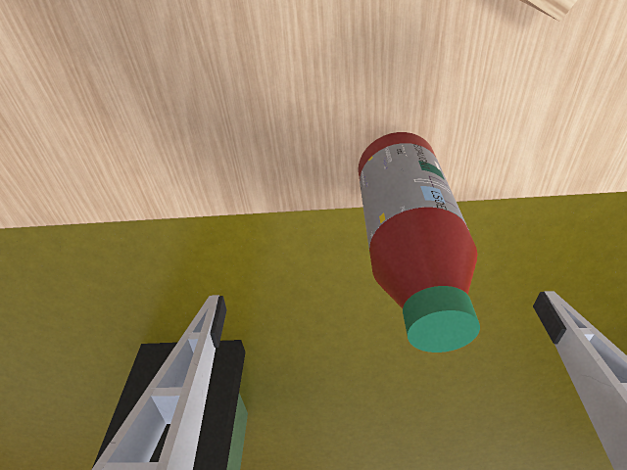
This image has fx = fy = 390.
I'd like to know the distance between the surface at (147, 62) and the bottle at (418, 241). -> The distance is about 18 cm.
What's the depth of the bottle at (418, 241) in this frame? -> I'd say 18 cm.
How far away from the viewer does the surface at (147, 62) sit? -> Approximately 22 cm.
Pick the nearer of the surface at (306, 428) and the surface at (181, 11). -> Pretty sure it's the surface at (181, 11).
how far is the surface at (232, 122) from the surface at (104, 400) in real life -> That's roughly 266 cm.
depth of the surface at (232, 122) -> Maybe 25 cm.
What's the range from the camera to the surface at (104, 400)? -> Depth: 236 cm.
How do the surface at (49, 288) and the surface at (449, 353) compare, which is closer to the camera? -> Should be the surface at (49, 288).
